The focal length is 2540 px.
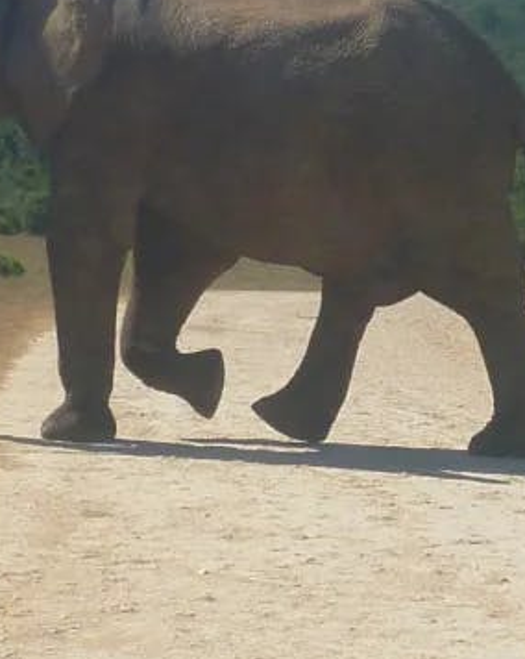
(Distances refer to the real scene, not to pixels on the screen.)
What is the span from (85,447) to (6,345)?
30.7 feet

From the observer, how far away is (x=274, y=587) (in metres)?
9.54

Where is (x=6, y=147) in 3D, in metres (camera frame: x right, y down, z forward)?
(-5.53, -3.94, 54.96)

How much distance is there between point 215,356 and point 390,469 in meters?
2.55

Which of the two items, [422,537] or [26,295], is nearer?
[422,537]

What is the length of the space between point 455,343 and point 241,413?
1063 centimetres

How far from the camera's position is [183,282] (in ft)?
51.4

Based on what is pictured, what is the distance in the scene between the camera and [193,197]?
14.8 metres

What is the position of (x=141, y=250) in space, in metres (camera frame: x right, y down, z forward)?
(-0.75, -0.49, 15.70)

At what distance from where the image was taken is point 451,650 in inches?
331

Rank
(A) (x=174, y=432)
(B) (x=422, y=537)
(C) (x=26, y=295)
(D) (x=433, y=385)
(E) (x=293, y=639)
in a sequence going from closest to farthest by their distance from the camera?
(E) (x=293, y=639), (B) (x=422, y=537), (A) (x=174, y=432), (D) (x=433, y=385), (C) (x=26, y=295)

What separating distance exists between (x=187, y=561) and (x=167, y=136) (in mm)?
5009

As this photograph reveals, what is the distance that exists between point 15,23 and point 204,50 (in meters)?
1.36

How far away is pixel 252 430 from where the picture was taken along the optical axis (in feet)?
52.8

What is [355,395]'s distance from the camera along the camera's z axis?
1903 centimetres

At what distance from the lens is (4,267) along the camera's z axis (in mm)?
36996

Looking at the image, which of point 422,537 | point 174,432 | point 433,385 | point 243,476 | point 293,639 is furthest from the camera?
point 433,385

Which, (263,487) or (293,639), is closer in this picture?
(293,639)

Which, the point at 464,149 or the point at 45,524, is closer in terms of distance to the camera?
the point at 45,524

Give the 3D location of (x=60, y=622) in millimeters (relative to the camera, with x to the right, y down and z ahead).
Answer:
(-691, 1001, 8775)

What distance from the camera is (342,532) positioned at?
11.0 m

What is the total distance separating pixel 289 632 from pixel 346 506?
3.21 metres

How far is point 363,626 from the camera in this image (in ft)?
28.8
